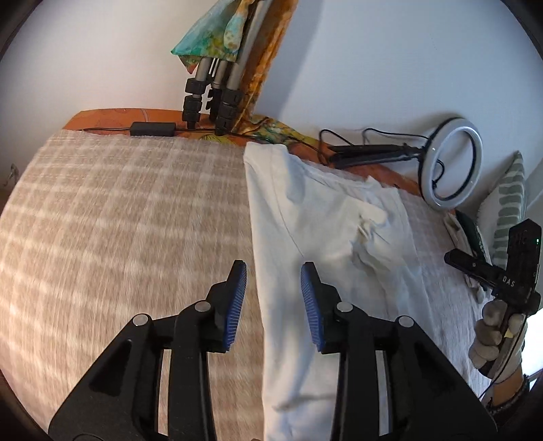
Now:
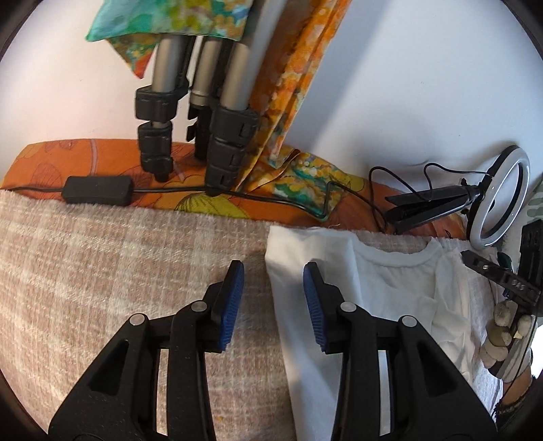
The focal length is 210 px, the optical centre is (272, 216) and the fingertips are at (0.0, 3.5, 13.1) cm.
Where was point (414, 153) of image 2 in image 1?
[352, 121]
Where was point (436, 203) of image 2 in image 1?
[368, 151]
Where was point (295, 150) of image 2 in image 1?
[266, 117]
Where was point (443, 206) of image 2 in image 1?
[376, 155]
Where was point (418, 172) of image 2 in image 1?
[358, 135]
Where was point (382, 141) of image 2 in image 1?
[325, 113]
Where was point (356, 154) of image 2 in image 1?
[308, 121]
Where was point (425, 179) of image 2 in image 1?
[364, 139]
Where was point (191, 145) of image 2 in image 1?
[206, 114]
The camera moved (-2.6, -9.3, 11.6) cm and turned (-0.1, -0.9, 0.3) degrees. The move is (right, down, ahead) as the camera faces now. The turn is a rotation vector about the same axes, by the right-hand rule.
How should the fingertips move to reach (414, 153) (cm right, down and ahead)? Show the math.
In image 1: (352, 121)
Lens distortion: too large to triangulate
Estimated depth ≈ 20.6 cm
Right of the camera ≈ 17.5 cm
Down from the camera ≈ -7.8 cm
From the fingertips = (right, down, depth) - fingertips = (17.5, -7.8, 20.6) - (0.0, 3.5, 13.1) = (17.5, -11.3, 7.5) cm
Between the fingers? no
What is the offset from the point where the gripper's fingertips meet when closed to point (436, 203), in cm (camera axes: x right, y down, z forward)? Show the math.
In image 1: (368, 151)
Lens distortion: too large to triangulate
Estimated depth ≈ 19.1 cm
Right of the camera ≈ 19.4 cm
Down from the camera ≈ -1.6 cm
From the fingertips = (right, down, depth) - fingertips = (19.4, -1.6, 19.1) - (0.0, 3.5, 13.1) = (19.4, -5.1, 6.0) cm
Between the fingers? no
